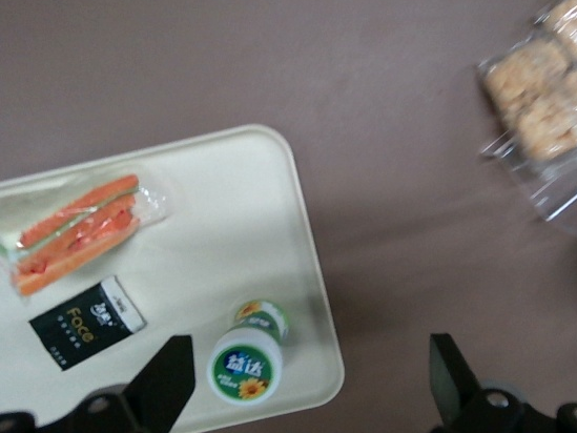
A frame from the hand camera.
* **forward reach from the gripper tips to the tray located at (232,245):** 21 cm.
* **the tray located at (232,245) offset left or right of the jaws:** Left 9 cm.
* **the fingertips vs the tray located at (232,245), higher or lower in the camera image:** Lower.
